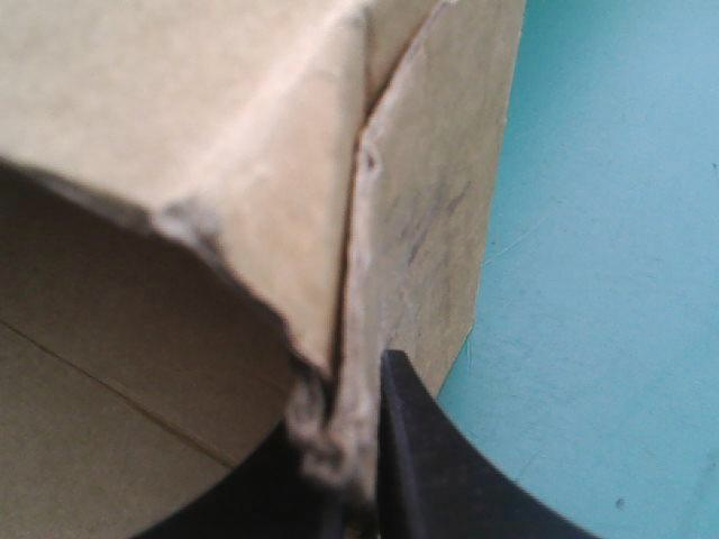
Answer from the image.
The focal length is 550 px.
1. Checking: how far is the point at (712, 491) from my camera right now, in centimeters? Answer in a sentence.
In this image, the depth of the point at (712, 491) is roughly 20.5 cm.
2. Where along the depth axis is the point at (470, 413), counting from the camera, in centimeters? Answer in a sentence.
The point at (470, 413) appears at a camera distance of 22.8 cm.
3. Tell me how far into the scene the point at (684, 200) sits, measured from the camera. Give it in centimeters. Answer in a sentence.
The point at (684, 200) sits 27.1 cm from the camera.
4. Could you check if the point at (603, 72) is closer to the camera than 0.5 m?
Yes
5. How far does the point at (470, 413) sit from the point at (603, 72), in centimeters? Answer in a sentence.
The real-world distance between the point at (603, 72) and the point at (470, 413) is approximately 21.4 cm.
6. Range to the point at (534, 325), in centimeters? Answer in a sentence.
From where the picture was taken, the point at (534, 325) is about 24.6 cm away.
